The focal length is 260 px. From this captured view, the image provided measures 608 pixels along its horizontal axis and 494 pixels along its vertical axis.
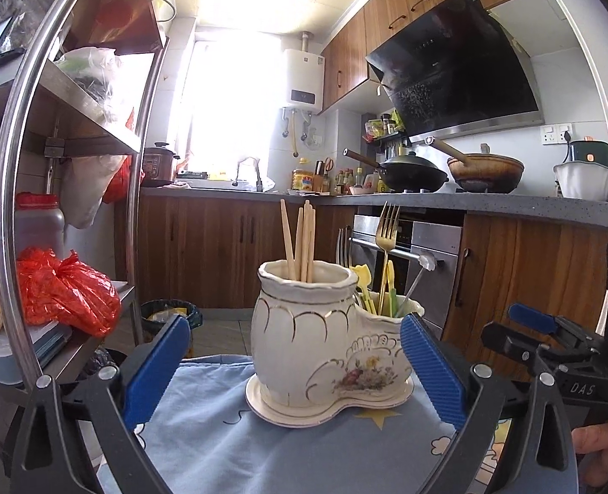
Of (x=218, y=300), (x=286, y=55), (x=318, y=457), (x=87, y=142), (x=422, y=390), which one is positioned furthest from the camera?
(x=286, y=55)

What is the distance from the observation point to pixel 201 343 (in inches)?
48.43

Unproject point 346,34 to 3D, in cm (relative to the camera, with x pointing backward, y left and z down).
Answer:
(-147.2, -34.0, -158.1)

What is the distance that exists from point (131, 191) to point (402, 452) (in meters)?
0.822

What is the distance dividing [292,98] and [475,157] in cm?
155.0

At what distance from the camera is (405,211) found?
824 mm

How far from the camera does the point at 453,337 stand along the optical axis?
59.7 cm

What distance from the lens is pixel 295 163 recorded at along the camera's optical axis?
203.7cm

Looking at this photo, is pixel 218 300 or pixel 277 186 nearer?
pixel 218 300

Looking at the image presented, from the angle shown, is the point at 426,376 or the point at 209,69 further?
the point at 209,69

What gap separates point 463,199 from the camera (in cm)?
56.4

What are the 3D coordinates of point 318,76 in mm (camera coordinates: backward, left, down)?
(-1849, -135, -1414)

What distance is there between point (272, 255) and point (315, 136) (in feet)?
3.704

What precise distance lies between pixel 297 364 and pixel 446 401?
0.443 feet

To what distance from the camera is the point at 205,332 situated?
52.72 inches

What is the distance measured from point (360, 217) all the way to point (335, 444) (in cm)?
98.3

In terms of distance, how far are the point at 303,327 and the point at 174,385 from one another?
0.164 meters

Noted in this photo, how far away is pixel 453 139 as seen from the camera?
1191mm

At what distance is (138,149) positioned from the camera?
0.606m

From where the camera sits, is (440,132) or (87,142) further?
(440,132)

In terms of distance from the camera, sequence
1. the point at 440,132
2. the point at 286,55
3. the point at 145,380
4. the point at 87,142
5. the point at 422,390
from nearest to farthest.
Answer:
the point at 145,380 → the point at 422,390 → the point at 87,142 → the point at 440,132 → the point at 286,55

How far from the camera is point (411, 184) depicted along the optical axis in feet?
3.598

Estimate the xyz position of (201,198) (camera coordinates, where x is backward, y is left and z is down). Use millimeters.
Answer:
(-1363, 568, -271)
